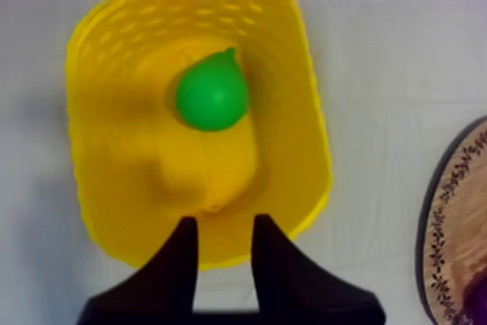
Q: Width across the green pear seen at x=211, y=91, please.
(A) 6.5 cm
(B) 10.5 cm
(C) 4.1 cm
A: A
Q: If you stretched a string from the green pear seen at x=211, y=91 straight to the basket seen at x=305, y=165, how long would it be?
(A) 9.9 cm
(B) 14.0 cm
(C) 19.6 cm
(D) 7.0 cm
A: A
